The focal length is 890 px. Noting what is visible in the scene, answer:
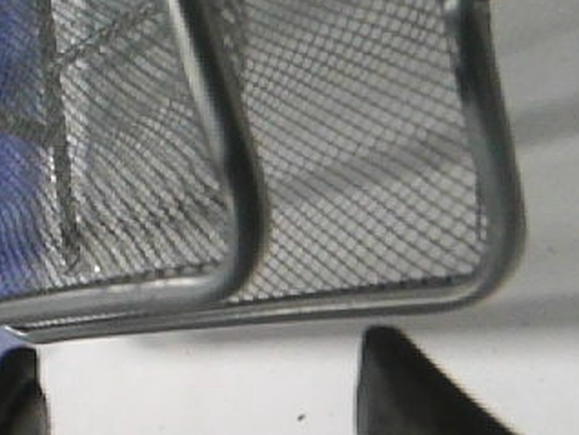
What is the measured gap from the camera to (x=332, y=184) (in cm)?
26.8

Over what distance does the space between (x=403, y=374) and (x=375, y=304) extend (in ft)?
0.295

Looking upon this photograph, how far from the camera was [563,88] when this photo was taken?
21.5 centimetres

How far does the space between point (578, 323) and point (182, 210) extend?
0.100m

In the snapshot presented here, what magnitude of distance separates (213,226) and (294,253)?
0.134 m

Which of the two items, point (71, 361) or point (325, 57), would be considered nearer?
point (325, 57)

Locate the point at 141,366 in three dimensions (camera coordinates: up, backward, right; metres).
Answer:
(-0.057, -0.344, -0.057)

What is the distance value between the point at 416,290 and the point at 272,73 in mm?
120

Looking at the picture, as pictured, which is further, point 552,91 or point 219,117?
point 552,91

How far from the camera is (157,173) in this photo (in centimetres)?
17.7

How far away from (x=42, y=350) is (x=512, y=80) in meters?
0.264

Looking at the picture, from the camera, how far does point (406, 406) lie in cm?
9.4

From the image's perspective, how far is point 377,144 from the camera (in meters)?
0.255

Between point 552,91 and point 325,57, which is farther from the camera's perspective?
point 325,57

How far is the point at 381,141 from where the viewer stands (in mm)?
254

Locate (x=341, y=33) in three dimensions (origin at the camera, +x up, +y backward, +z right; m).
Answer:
(0.053, -0.259, 0.015)

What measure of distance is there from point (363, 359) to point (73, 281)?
8.6 centimetres

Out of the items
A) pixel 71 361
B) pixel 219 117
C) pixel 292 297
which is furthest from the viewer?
pixel 71 361

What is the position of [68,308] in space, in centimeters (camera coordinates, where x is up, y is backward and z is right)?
(-1.8, -17.3, -4.3)

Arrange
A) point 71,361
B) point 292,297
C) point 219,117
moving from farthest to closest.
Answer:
point 71,361 → point 292,297 → point 219,117

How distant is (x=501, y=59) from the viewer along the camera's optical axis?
22.8cm

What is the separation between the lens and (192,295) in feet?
0.465

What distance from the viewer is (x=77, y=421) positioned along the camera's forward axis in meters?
0.378
